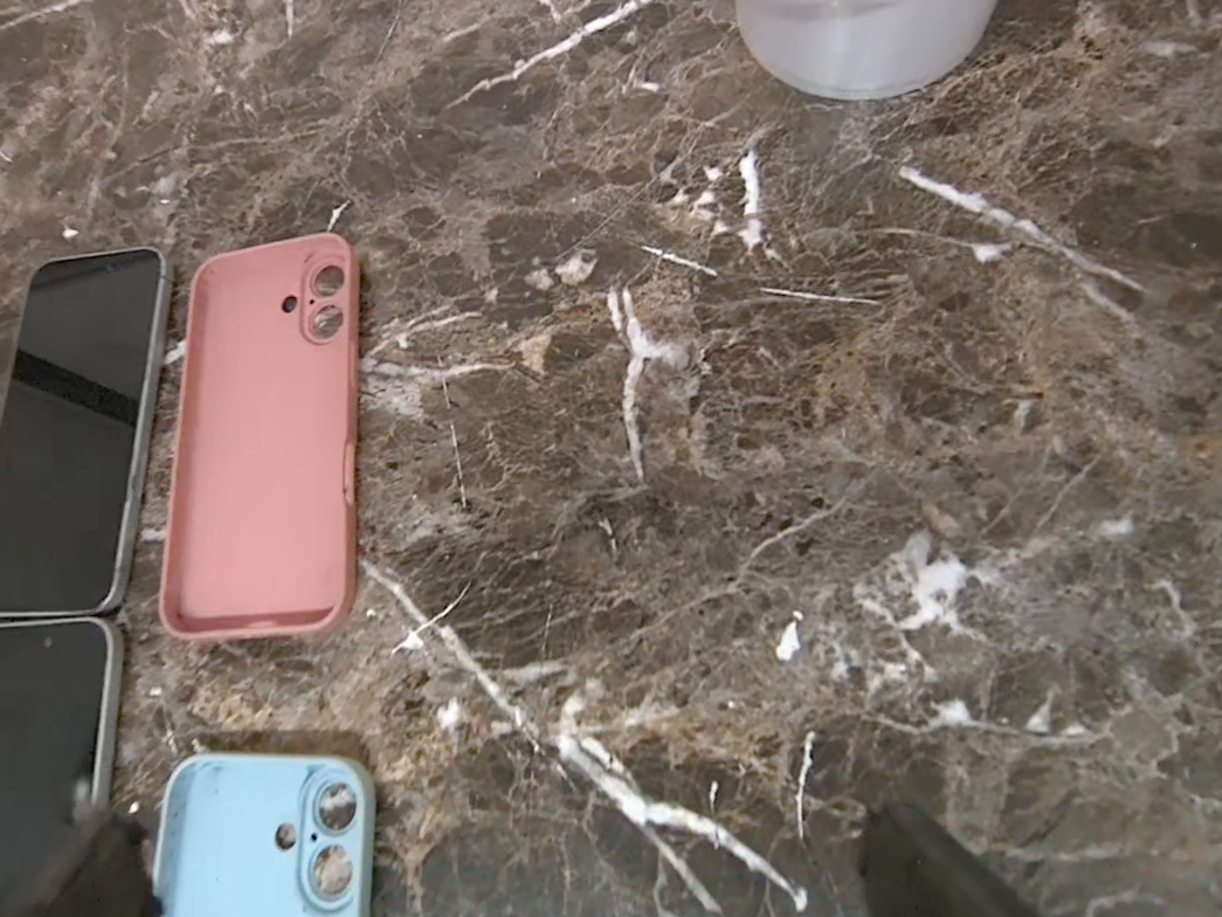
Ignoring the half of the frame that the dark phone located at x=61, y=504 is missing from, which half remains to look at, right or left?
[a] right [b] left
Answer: [b] left
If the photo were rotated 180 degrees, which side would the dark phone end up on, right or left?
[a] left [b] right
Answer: [b] right
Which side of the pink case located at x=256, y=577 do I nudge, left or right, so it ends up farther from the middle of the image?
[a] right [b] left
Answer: [a] right
